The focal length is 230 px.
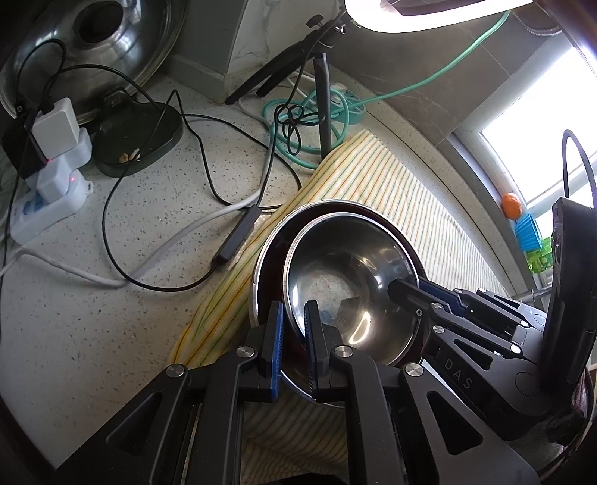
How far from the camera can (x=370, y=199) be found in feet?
0.90

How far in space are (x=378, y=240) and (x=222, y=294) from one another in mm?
130

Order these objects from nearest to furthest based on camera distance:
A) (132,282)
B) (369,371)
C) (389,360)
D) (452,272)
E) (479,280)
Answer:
(369,371) → (389,360) → (132,282) → (452,272) → (479,280)

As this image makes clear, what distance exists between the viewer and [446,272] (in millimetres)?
286

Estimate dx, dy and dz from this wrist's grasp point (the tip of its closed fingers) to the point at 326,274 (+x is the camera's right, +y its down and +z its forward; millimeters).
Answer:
(25, -14, 45)

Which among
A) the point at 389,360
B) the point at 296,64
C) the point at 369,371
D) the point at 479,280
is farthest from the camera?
the point at 479,280

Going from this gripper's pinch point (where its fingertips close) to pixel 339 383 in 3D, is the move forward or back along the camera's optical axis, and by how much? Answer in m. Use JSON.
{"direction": "back", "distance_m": 0.063}

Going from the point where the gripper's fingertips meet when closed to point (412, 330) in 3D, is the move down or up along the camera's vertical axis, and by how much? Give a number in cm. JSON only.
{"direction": "down", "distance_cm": 2.7}

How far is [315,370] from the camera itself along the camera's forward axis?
0.242 feet

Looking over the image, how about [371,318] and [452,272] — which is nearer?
[371,318]

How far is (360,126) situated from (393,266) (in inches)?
14.15

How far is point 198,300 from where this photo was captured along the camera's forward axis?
19.4 cm

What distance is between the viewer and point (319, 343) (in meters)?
0.09

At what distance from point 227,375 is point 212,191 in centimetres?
21.2

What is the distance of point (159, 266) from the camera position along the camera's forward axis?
0.629 ft

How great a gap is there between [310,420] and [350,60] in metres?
0.63

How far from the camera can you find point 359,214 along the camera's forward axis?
0.561 ft

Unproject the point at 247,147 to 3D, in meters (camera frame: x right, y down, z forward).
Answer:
(-0.062, -0.133, 0.281)

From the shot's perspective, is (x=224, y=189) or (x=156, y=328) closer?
(x=156, y=328)

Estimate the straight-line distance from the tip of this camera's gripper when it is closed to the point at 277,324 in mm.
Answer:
32

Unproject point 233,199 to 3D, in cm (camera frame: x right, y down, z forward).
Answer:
(-6.8, -5.4, 24.6)

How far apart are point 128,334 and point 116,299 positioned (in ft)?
0.11

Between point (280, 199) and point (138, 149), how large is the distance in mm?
189

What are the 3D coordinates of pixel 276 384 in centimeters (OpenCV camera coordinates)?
(-0.6, 4.6, 6.8)

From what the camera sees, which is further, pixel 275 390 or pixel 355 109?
pixel 355 109

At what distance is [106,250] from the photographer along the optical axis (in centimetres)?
17.4

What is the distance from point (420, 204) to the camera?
324mm
